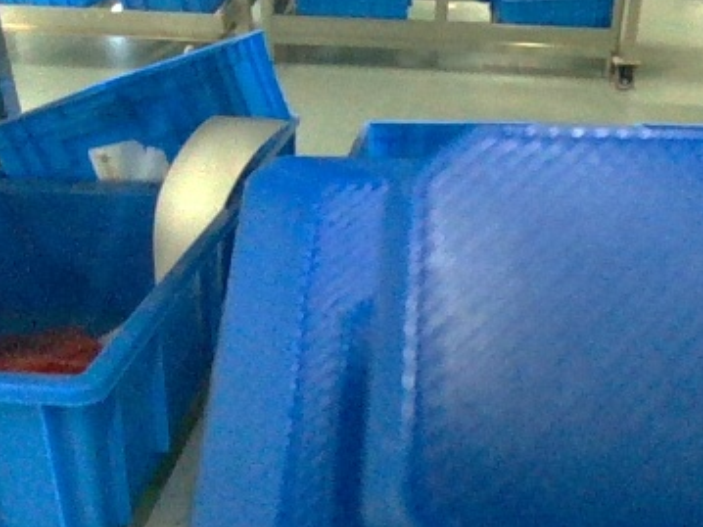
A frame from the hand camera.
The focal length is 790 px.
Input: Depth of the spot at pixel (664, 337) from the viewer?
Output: about 66 millimetres
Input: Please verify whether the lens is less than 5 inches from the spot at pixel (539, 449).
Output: yes
